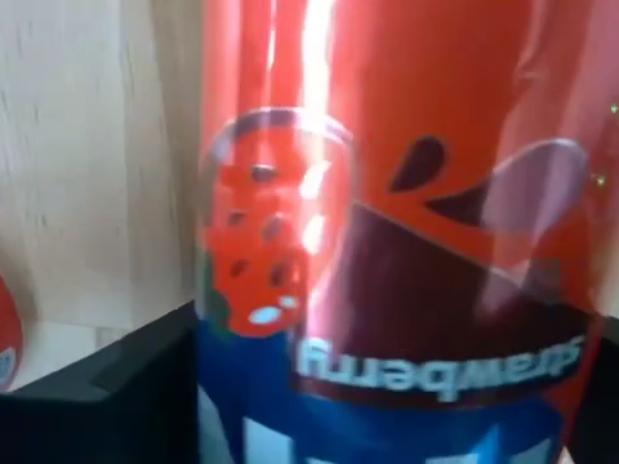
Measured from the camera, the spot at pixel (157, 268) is 0.112 metres away.
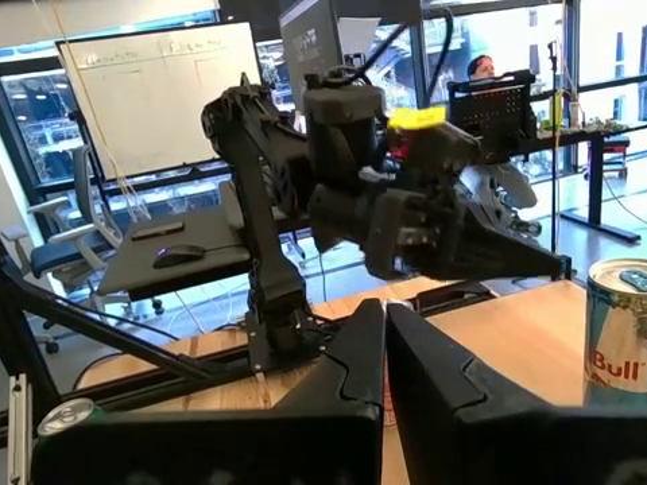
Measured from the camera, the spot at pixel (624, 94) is 3.871 metres away.
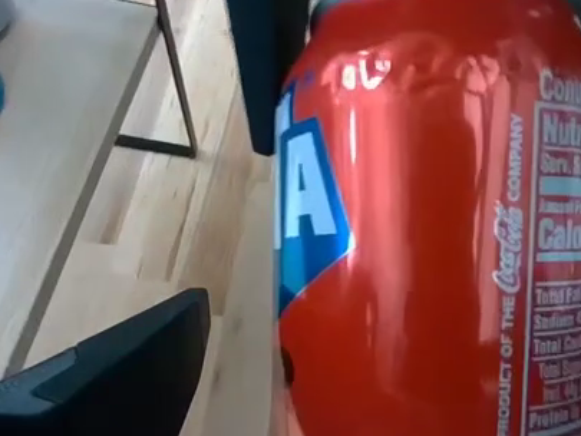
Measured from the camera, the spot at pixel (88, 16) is 0.271 metres away.
